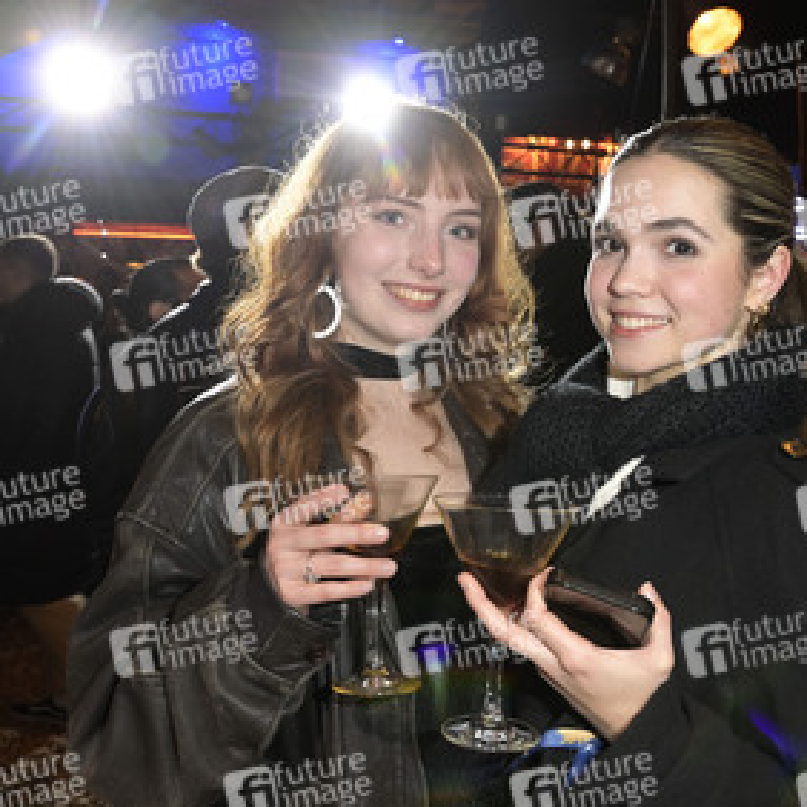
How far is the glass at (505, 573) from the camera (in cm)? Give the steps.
Opposite edges: (502, 497), (507, 752)
Actual size ≈ 18.0 cm
Apparent size = √((507 − 502)² + (752 − 497)²) = 255 px
Focal length ≈ 860 px
Depth = focal length × actual size ÷ apparent size = 860 × 18.0 ÷ 255 = 60.7 cm
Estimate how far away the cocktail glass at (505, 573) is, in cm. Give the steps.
Opposite edges: (499, 497), (504, 752)
Actual size ≈ 18.0 cm
Apparent size = √((504 − 499)² + (752 − 497)²) = 255 px
Depth = focal length × actual size ÷ apparent size = 860 × 18.0 ÷ 255 = 60.7 cm
